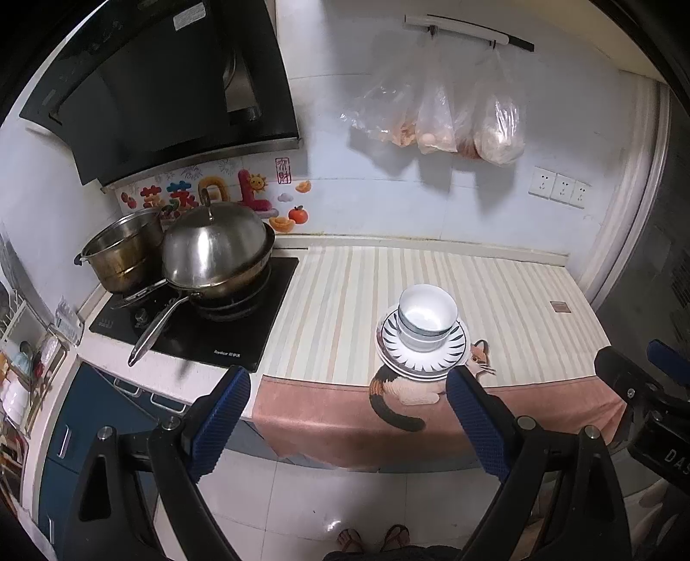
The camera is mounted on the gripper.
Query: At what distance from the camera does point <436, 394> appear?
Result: 18.9 inches.
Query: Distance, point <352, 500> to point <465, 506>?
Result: 20.3 inches.
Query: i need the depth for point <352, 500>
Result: 35.2 inches.
